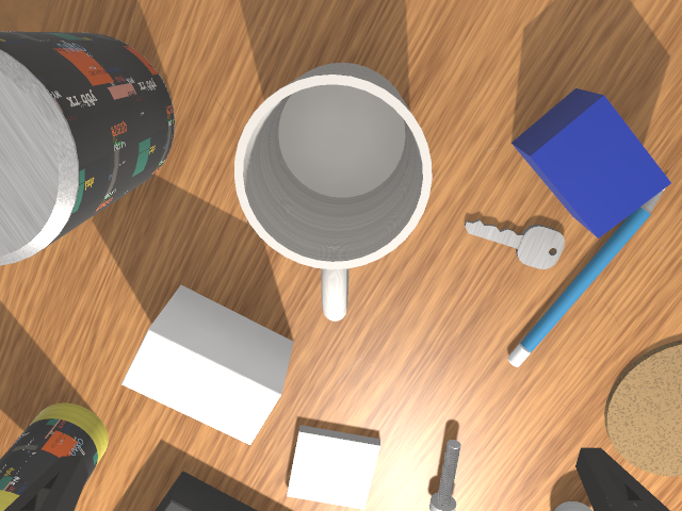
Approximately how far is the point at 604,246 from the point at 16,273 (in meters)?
0.30

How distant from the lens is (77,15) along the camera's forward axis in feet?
0.88

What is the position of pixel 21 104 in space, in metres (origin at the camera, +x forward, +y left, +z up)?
(0.175, 0.094, 0.045)

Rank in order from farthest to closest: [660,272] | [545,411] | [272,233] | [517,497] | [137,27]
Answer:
[517,497] > [545,411] > [660,272] > [137,27] > [272,233]

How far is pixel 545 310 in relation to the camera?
1.023 ft

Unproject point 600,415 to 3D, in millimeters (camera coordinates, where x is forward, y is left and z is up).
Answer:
(333, -146, -90)

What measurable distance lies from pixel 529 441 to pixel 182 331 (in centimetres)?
20.6

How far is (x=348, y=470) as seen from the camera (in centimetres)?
34.5

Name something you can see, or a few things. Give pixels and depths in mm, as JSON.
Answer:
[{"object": "block", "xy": [211, 365], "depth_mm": 271}, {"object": "bolt", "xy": [447, 479], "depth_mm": 339}, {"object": "can", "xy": [74, 132], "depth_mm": 184}, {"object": "tile", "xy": [333, 467], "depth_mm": 345}, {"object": "key", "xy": [524, 243], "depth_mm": 296}, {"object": "pen", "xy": [583, 281], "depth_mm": 298}]

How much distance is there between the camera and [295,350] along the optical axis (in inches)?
12.82

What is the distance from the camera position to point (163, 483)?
1.185 feet

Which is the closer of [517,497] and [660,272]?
[660,272]

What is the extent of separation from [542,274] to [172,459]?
9.43 inches

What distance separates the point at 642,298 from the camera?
0.31m

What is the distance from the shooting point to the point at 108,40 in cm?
25.5

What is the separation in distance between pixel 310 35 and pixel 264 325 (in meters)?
0.15

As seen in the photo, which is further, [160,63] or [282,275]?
[282,275]

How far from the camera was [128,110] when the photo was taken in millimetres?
227
